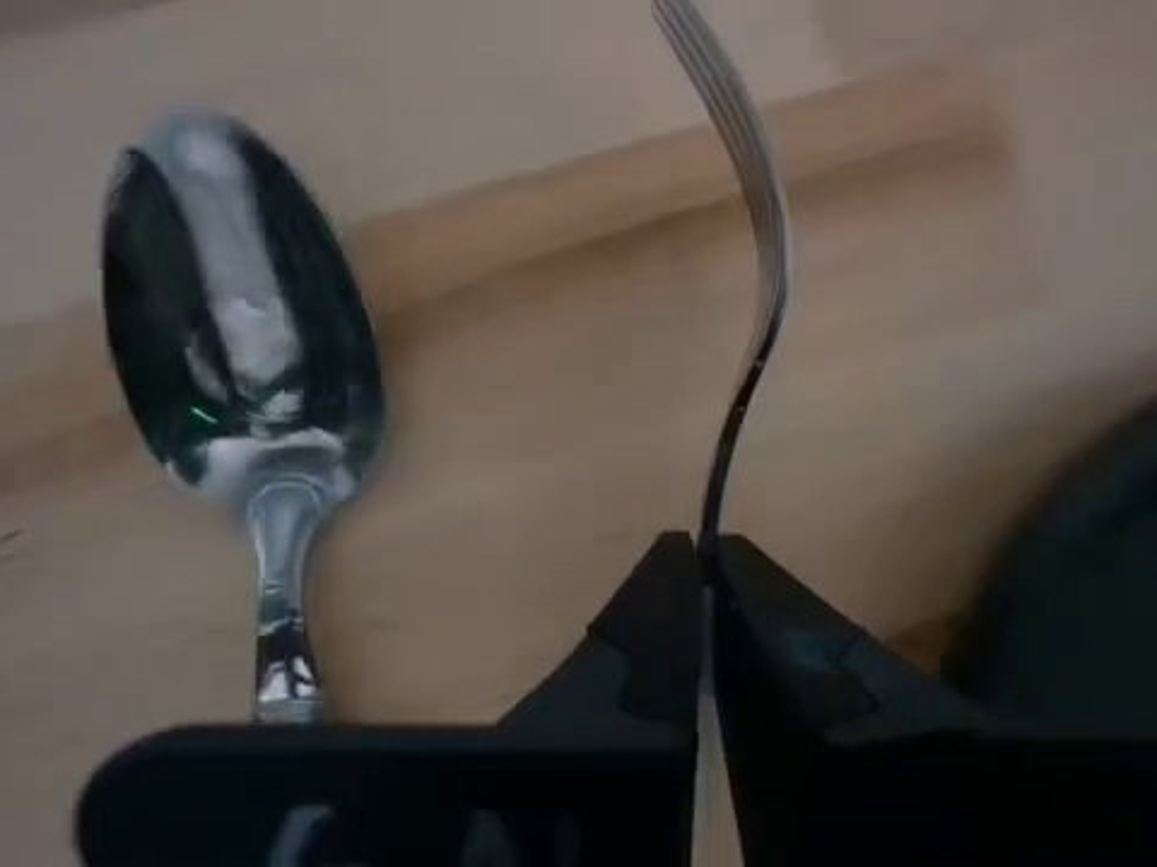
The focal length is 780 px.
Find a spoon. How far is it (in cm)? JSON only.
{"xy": [247, 338], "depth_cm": 11.1}
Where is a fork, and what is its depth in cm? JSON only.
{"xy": [772, 261], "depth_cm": 13.0}
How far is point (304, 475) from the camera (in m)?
0.120
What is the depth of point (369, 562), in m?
0.127
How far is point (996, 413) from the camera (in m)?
0.133
